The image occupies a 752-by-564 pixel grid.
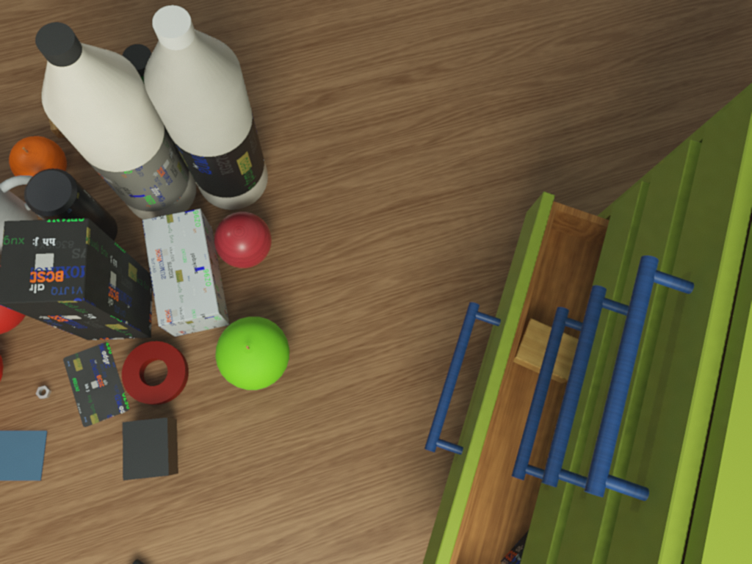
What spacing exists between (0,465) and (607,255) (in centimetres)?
68.6

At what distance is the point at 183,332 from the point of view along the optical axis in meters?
0.747

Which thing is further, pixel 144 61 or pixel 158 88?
pixel 144 61

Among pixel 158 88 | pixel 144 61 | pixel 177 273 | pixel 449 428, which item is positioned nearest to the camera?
pixel 158 88

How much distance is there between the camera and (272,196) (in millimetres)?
809

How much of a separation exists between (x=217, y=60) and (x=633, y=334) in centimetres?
40.8

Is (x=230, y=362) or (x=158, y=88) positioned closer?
(x=158, y=88)

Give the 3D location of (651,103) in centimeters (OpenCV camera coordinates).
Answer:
(37.7, -24.5, 87.4)

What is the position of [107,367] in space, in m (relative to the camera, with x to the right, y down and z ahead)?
(-0.313, 0.100, 0.745)

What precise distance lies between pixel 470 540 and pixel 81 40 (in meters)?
0.781

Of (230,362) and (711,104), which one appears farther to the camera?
(711,104)

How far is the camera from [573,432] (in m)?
0.532

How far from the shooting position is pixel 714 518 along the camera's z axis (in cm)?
33.1

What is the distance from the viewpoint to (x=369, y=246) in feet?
2.628

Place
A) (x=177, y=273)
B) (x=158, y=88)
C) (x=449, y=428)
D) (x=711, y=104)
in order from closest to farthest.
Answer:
1. (x=158, y=88)
2. (x=177, y=273)
3. (x=449, y=428)
4. (x=711, y=104)

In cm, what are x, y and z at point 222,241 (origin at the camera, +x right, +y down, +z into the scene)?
(-17.6, -4.7, 73.1)

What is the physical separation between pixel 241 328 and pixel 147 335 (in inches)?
5.09

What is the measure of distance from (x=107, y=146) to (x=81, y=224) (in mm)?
77

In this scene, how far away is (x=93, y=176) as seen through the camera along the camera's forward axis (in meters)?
0.801

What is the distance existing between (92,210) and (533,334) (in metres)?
0.494

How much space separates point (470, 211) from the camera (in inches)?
32.30

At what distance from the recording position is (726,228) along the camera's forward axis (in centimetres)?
39.2

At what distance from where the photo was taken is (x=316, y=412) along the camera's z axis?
74.8 centimetres
